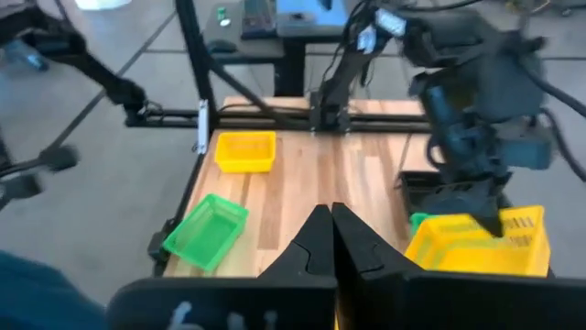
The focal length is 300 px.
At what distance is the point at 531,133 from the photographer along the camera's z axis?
30.2 centimetres

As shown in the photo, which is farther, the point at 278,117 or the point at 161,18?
the point at 161,18

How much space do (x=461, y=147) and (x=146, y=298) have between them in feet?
1.217

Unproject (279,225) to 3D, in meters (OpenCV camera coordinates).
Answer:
(-0.041, 0.139, 0.695)

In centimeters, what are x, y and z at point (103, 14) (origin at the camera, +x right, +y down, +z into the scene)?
(-264.5, -206.2, 396.5)

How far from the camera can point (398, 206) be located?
0.730 m

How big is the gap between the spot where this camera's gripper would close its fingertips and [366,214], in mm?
632

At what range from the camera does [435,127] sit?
354 mm

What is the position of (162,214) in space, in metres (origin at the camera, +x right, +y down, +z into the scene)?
(-0.809, 0.288, 1.765)

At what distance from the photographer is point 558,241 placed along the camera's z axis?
1618 millimetres

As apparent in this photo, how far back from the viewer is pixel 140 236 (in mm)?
1657

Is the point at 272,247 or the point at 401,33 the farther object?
the point at 272,247

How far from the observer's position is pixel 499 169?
0.332 m

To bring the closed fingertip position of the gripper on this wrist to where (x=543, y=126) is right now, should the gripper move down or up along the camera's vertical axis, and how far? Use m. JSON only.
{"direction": "up", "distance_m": 0.060}

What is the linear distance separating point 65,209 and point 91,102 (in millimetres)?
1218

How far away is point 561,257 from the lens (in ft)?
5.091

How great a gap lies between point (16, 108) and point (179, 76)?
141.1cm

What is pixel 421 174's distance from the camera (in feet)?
2.323

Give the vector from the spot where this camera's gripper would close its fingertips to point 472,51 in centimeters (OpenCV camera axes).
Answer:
(16.7, -13.4, 18.7)

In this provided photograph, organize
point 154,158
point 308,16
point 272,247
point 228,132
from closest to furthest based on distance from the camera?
point 272,247 → point 228,132 → point 308,16 → point 154,158

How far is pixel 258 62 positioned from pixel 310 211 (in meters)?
0.735

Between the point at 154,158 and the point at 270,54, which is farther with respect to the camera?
the point at 154,158

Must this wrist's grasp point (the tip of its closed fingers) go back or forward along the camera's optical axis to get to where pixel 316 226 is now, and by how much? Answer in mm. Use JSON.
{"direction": "back", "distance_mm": 24}

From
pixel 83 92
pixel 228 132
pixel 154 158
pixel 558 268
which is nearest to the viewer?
pixel 228 132

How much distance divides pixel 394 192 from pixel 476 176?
427mm

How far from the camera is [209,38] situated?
1.237m

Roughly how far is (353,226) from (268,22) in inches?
55.05
